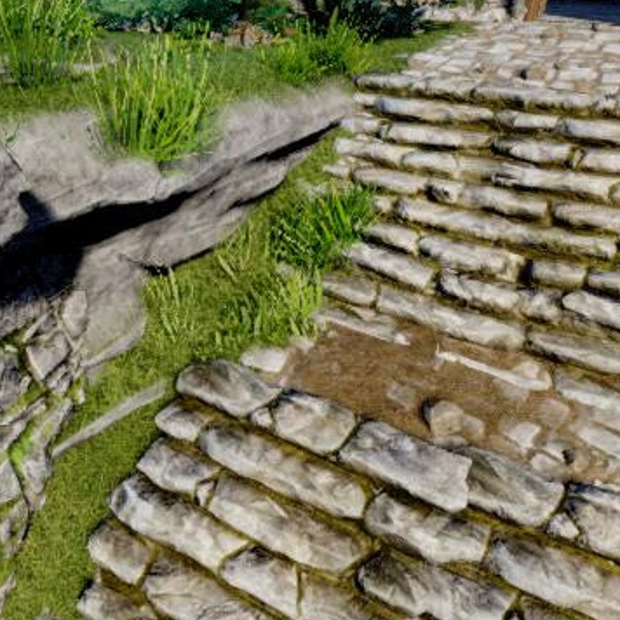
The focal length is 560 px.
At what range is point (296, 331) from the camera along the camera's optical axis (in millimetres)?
5284

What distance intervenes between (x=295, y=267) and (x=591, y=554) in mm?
3642

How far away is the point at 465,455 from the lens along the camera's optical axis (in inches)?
167

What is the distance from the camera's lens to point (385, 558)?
3947 mm

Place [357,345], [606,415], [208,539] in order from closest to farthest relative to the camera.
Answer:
[208,539] < [606,415] < [357,345]

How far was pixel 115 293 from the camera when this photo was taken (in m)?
5.39

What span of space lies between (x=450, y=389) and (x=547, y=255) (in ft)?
5.80

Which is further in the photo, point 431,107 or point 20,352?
point 431,107

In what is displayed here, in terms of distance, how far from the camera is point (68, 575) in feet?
14.7

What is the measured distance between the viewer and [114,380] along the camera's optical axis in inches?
205

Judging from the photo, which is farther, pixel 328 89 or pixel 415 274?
pixel 328 89

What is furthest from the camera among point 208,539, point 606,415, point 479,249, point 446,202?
point 446,202

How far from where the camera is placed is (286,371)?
508 centimetres

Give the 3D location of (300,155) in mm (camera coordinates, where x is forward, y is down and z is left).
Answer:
(6534, -1807, 118)

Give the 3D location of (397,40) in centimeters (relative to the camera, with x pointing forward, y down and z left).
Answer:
(836, -402, -130)

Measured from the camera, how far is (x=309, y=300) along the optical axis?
577 centimetres

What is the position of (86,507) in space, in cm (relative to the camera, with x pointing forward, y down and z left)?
(471, 169, 191)

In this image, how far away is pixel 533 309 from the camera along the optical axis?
5121 mm

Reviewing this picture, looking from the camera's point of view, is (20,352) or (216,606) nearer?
(216,606)

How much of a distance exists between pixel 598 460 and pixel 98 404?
13.8ft

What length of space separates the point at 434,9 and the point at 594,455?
27.2ft

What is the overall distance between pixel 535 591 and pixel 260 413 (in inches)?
90.9

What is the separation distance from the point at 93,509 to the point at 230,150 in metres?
3.41
